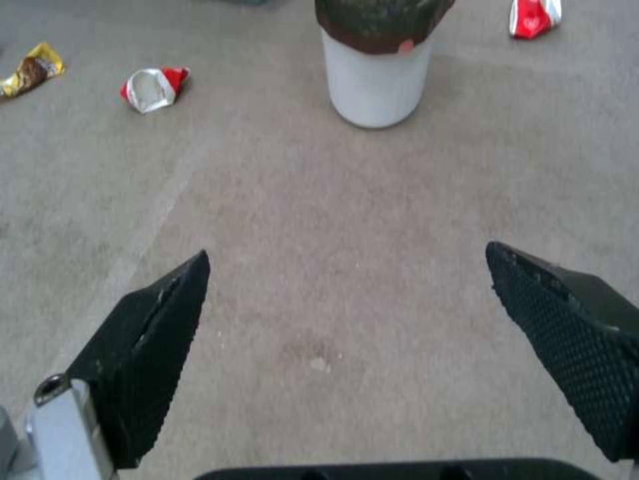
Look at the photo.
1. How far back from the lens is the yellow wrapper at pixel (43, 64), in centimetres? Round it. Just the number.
93
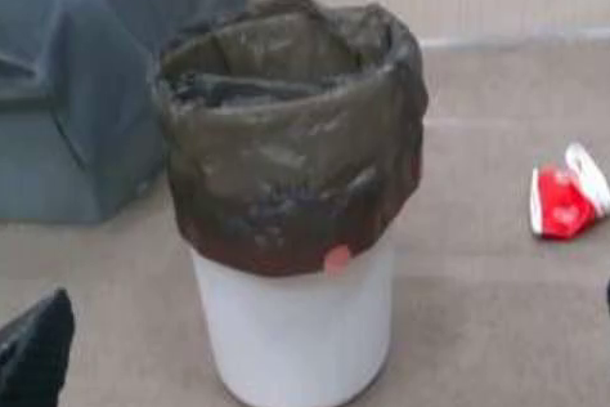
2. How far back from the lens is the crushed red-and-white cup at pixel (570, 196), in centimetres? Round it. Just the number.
89
